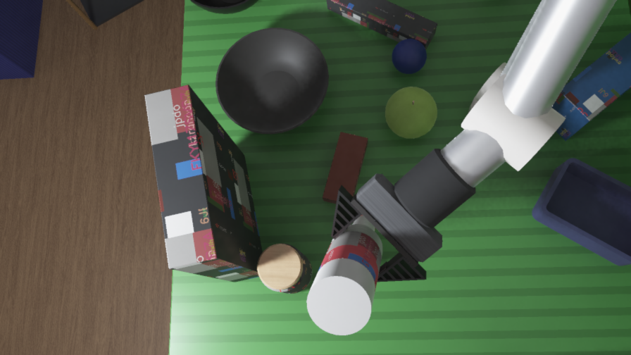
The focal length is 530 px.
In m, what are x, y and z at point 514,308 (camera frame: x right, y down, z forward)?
(0.297, 0.195, 0.799)

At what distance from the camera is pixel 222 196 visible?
2.157 ft

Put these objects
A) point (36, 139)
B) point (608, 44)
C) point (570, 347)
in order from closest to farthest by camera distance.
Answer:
1. point (570, 347)
2. point (608, 44)
3. point (36, 139)

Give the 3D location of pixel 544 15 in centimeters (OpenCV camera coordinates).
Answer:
(19.4, -13.8, 45.3)

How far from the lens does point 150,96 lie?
2.008 feet

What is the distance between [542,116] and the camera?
49.6cm

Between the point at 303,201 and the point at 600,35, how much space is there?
0.565m

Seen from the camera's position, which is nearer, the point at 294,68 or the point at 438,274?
the point at 438,274

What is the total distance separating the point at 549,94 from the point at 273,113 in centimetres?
51.0

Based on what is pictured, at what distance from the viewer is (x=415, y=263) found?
0.576 meters

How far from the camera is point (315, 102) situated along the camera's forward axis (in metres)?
0.875

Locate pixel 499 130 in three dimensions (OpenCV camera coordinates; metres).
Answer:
(0.175, -0.044, 0.507)

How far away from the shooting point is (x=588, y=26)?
0.438 metres

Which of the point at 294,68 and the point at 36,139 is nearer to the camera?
the point at 294,68

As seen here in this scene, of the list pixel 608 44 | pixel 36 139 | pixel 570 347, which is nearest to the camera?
pixel 570 347

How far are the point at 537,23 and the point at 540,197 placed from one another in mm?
427

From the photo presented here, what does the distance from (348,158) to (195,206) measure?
334 millimetres

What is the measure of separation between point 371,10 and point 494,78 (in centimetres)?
25.4

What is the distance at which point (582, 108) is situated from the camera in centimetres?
76.4

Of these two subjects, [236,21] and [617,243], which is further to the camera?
[236,21]

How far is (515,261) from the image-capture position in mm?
814

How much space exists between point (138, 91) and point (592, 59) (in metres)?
1.325

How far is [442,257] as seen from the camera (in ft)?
2.710
